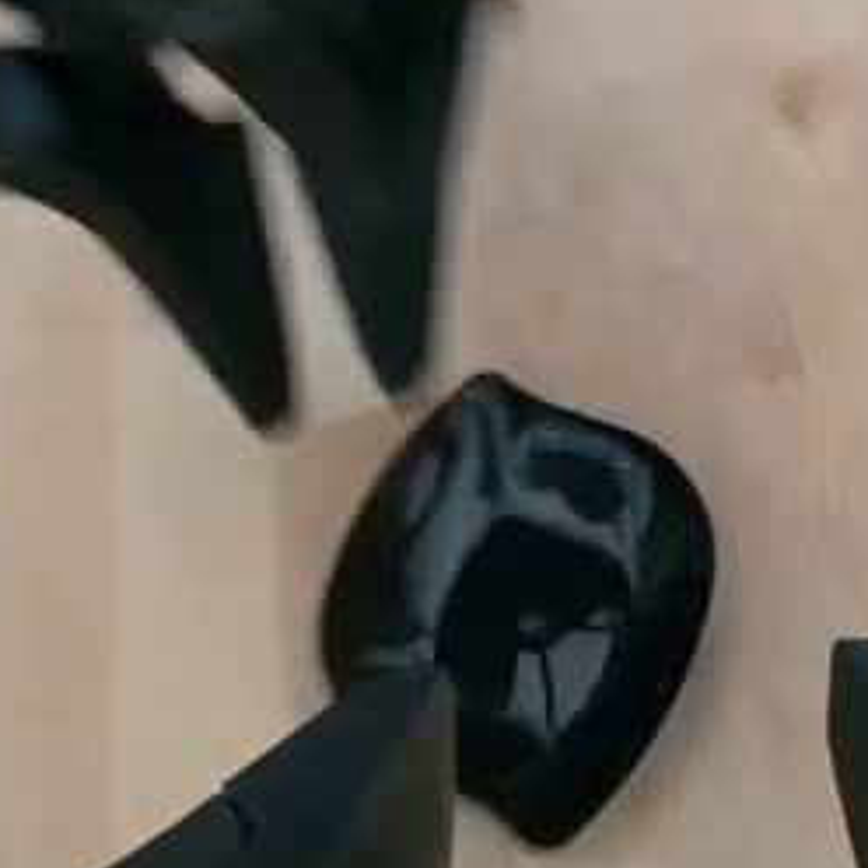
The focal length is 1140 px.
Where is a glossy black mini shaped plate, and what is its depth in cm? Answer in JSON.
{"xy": [523, 579], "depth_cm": 23.4}
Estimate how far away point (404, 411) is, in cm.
30.2
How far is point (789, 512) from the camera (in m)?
0.27
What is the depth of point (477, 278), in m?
0.32
